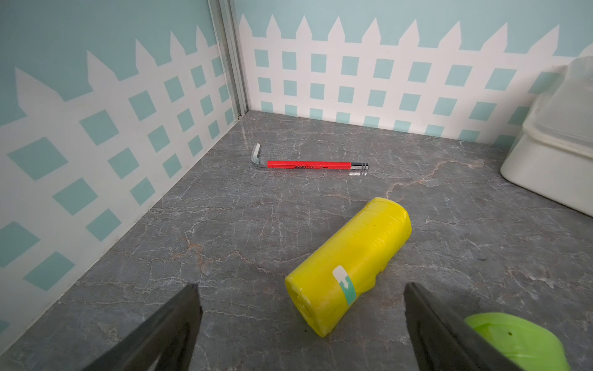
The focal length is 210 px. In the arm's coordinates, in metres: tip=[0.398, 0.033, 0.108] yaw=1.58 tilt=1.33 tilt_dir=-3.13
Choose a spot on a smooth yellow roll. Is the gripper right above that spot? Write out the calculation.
Smooth yellow roll: at (338, 272)
Spot straight below the gripper: (301, 355)
Offset right in the picture: about 0.030 m
Offset up in the picture: about 0.039 m
Picture right, in the arm's axes = (cos(yaw), sin(yaw)) = (cos(1.58), sin(1.58)) = (-0.009, 1.000)
Picture up, in the arm's axes = (-sin(yaw), cos(yaw)) = (-1.000, -0.009)
Move = offset right * picture right + offset up * picture up = 0.030 * (-0.009, 1.000) + 0.039 * (-1.000, -0.009) = (-0.039, 0.030) m
Target = tip + move = (0.398, 0.033) + (-0.039, 0.030) = (0.359, 0.063) m
Length of the move = sqrt((-0.039)^2 + 0.030^2) = 0.049 m
Lined up (within 0.02 m)? 0.049 >= 0.02, so no
